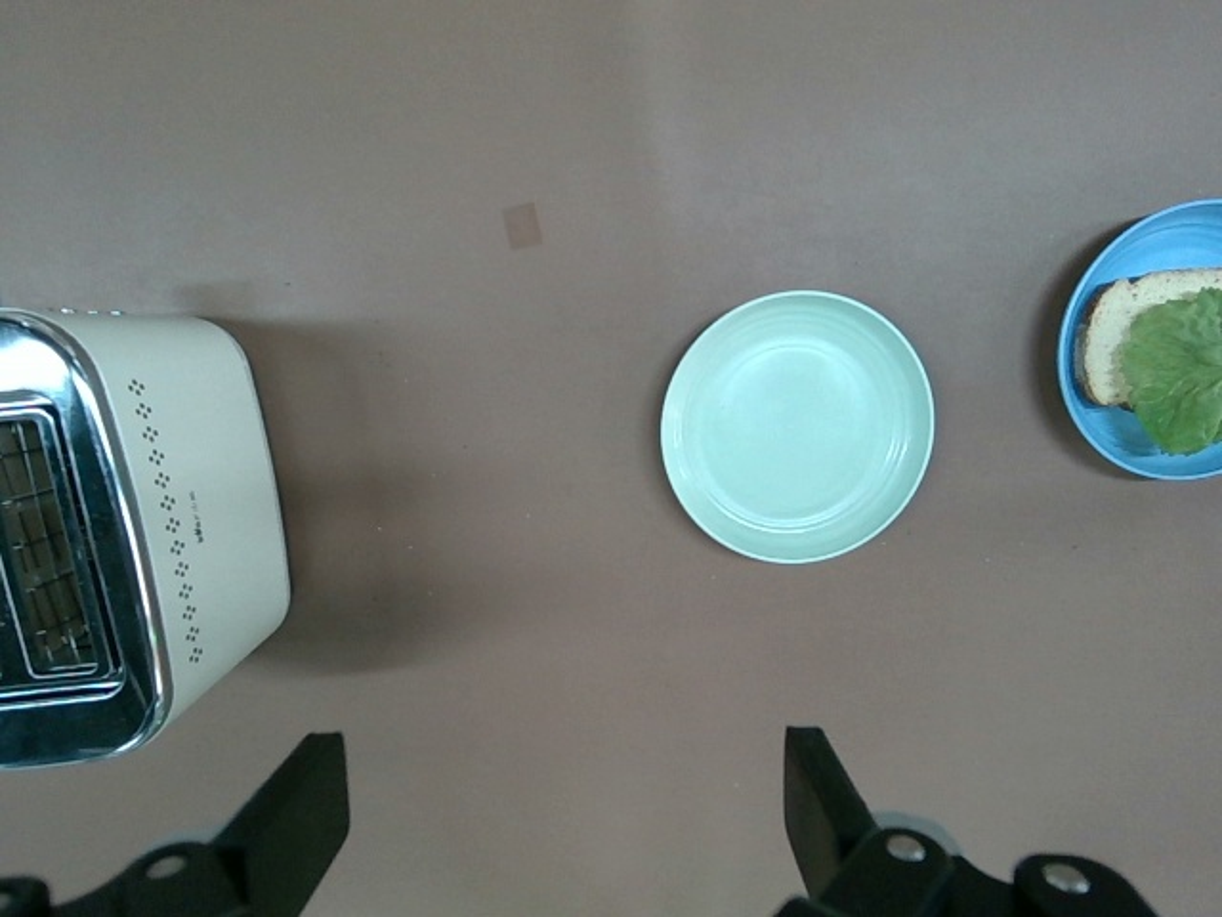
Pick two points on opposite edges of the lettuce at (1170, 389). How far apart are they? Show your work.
Real span ~ 10.7 cm
Opposite edges: (1170, 302), (1170, 451)
Span in pixels = 451 - 302 = 149 px
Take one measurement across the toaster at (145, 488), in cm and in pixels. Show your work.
Real span ~ 25.0 cm
Opposite edges: (145, 318), (145, 742)
Span in pixels = 742 - 318 = 424 px
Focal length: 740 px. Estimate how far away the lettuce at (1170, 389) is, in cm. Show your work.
Depth = focal length * real span / span in pixels = 740 * 10.7 / 149 = 53.1 cm
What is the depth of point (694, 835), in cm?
62.4
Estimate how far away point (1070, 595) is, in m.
0.586
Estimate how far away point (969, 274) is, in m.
0.540
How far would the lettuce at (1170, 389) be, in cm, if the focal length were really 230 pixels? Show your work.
Depth = focal length * real span / span in pixels = 230 * 10.7 / 149 = 16.5 cm
